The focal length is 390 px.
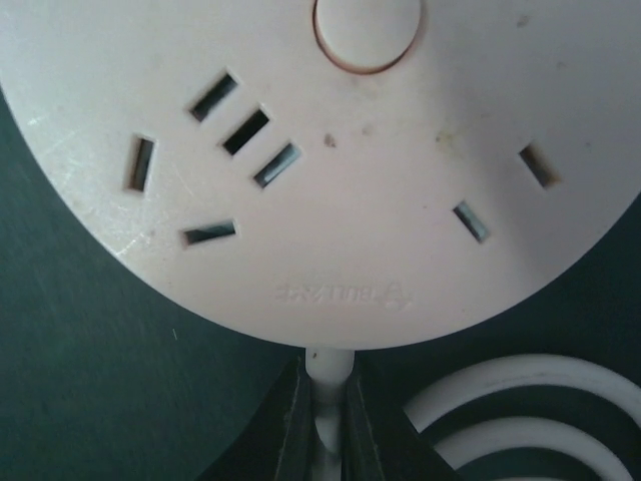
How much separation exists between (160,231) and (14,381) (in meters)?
0.067

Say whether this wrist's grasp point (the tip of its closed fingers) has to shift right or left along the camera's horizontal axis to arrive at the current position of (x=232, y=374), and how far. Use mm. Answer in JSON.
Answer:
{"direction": "left", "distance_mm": 23}

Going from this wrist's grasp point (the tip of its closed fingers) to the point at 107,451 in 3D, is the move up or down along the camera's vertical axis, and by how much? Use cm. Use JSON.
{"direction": "down", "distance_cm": 2.0}

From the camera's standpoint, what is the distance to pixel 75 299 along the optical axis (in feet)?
0.292

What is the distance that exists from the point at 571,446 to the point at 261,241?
0.101m

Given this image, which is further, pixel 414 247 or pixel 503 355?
pixel 503 355

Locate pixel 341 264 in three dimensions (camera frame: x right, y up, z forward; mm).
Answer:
(4, -4, 62)

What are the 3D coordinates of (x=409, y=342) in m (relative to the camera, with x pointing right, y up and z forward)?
(0.016, -0.017, 0.066)

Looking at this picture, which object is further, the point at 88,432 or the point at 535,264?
the point at 88,432

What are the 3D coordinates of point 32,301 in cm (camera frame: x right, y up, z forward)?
(-6.5, -1.4, 8.8)

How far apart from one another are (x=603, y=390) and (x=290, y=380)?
8.2cm

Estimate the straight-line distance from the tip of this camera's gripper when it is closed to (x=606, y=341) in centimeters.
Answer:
7.2

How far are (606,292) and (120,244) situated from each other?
0.110 m

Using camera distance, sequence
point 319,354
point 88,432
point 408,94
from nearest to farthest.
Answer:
point 408,94
point 319,354
point 88,432

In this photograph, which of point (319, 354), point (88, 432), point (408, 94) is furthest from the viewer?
point (88, 432)

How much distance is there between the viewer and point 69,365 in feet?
0.303

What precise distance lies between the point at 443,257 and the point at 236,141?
3.6 cm

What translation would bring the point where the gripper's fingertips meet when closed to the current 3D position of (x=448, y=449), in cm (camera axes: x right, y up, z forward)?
(3.1, -2.0, 0.4)

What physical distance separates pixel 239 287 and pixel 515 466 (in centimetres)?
9.6

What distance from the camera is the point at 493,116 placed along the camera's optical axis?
56 mm

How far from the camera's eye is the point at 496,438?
10.0cm

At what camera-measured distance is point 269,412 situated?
6.5 centimetres

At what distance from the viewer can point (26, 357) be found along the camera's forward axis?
0.091 m

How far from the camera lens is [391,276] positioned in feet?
0.206

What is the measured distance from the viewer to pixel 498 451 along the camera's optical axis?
4.08 inches

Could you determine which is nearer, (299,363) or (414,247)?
(414,247)

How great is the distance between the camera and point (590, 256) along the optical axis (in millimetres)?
95
